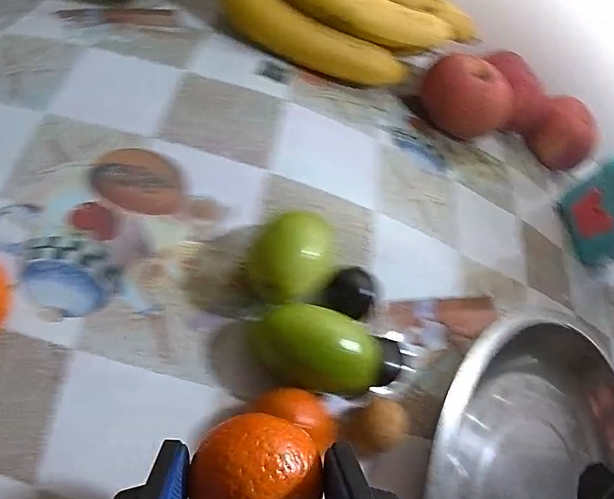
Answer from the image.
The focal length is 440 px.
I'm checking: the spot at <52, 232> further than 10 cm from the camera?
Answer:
yes
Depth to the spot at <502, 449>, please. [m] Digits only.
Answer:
0.232
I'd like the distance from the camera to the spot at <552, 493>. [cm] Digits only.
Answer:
23.5
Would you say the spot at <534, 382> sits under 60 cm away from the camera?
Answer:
yes
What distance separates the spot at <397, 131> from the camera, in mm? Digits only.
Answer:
315
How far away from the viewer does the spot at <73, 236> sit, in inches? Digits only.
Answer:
7.5
